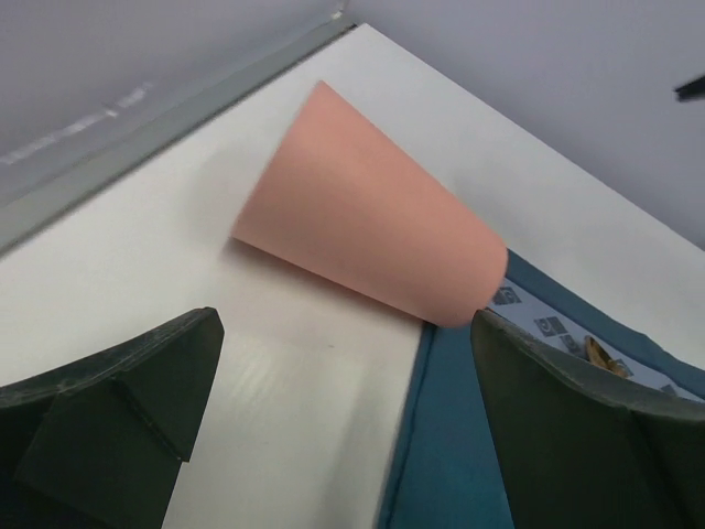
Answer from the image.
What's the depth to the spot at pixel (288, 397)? 17.8 centimeters.
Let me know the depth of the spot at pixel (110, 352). 10.0 centimeters.
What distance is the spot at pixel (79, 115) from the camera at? 22.3 centimeters.
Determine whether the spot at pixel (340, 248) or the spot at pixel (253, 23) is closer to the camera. The spot at pixel (340, 248).
